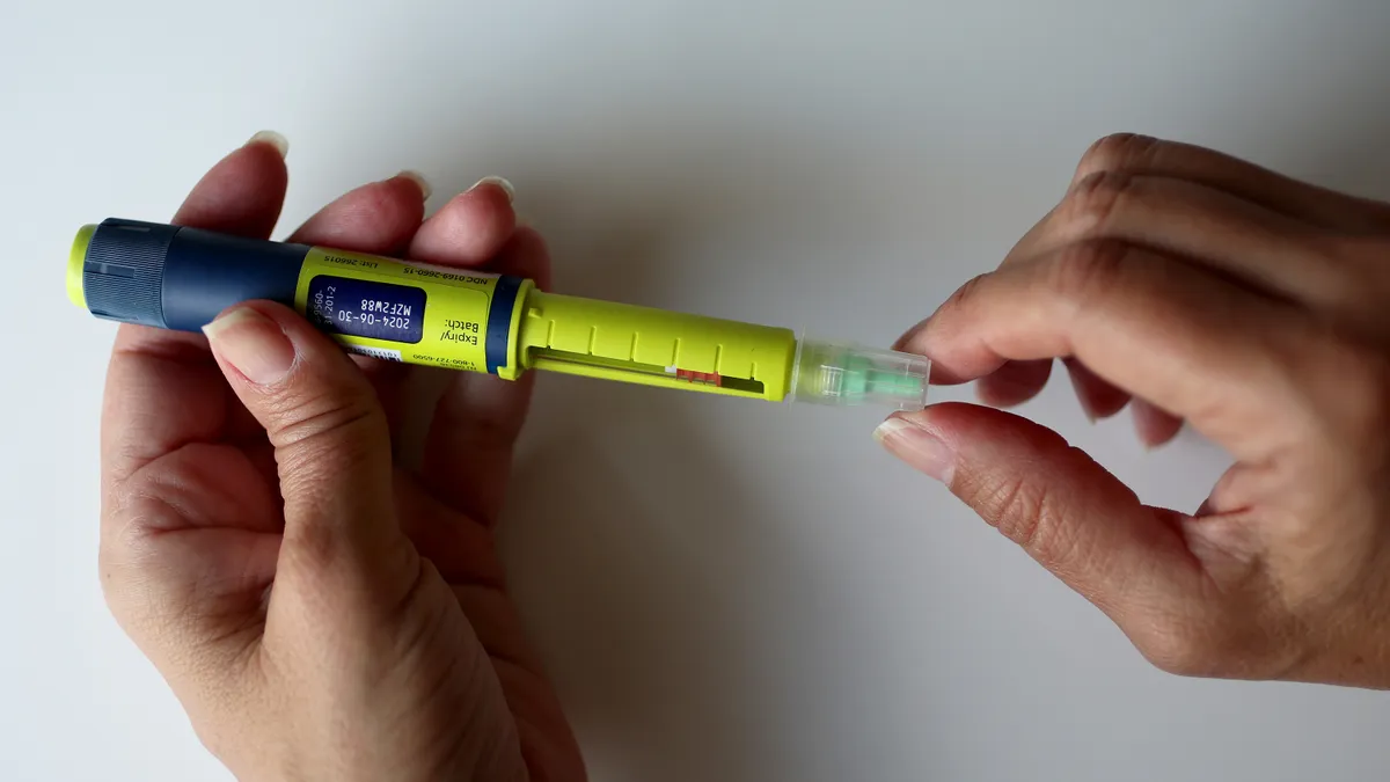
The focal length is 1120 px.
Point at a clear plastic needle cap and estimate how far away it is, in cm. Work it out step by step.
Location: (857, 375)
Edge pixels: (792, 368), (926, 382)
Size in pixels = sqrt((926 - 792)**2 + (382 - 368)**2) = 135 px
True size ~ 2.4 cm
Distance from the camera = focal length * true size / size in pixels = 1120 * 2.4 / 135 = 19.9 cm
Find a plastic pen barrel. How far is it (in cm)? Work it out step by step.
Location: (470, 316)
Edge pixels: (74, 261), (922, 386)
Size in pixels = sqrt((922 - 74)**2 + (386 - 261)**2) = 857 px
True size ~ 15.7 cm
Distance from the camera = focal length * true size / size in pixels = 1120 * 15.7 / 857 = 20.5 cm
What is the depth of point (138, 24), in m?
0.26
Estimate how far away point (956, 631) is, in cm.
24.0
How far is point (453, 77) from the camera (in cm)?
25.6
